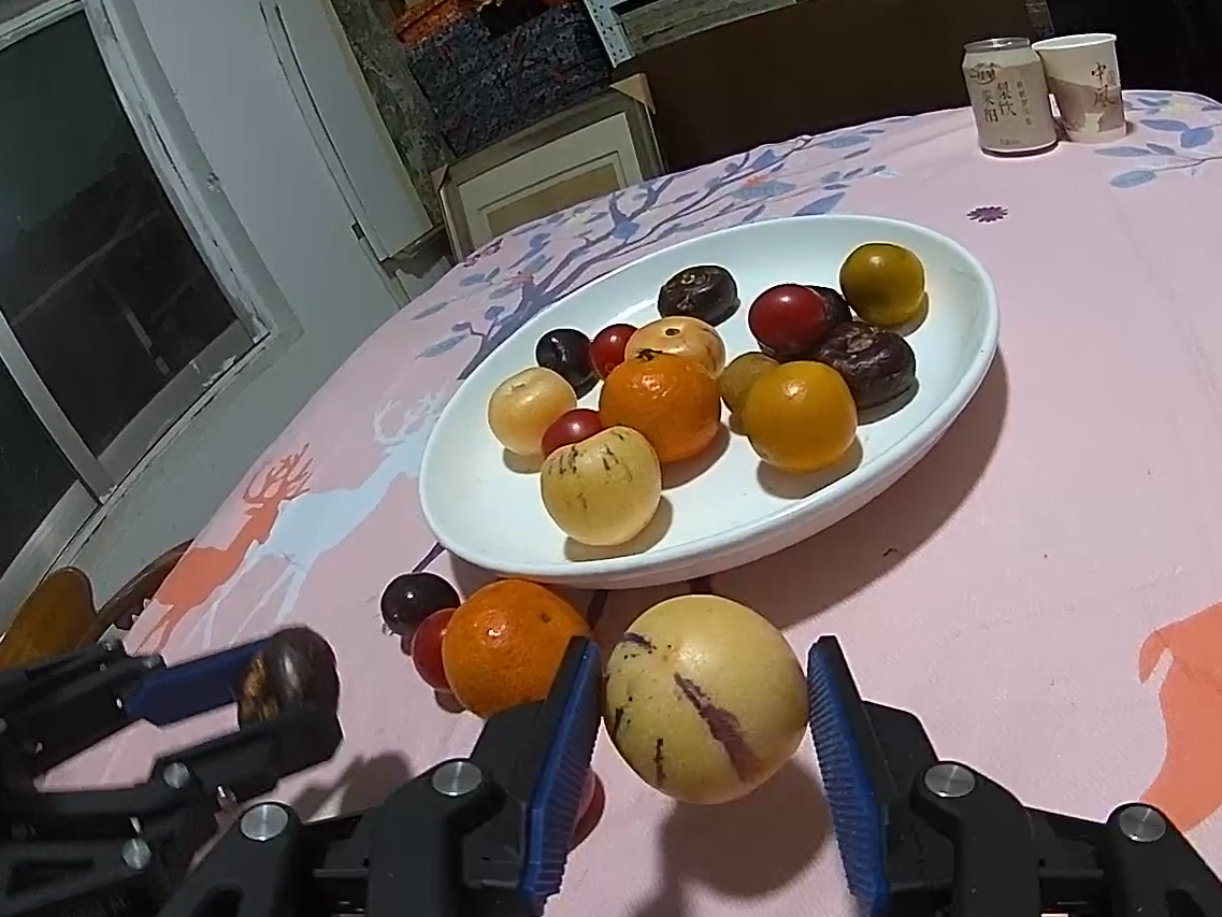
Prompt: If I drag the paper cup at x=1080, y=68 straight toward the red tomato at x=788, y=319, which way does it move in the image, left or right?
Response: left

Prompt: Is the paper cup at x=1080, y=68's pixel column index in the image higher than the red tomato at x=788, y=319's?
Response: yes

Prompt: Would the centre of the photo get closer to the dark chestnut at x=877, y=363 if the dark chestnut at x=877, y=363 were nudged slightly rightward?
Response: no

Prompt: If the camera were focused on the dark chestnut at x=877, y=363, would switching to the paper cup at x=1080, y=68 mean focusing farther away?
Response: yes

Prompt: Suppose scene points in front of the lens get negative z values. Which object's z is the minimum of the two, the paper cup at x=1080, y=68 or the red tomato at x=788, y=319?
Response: the paper cup

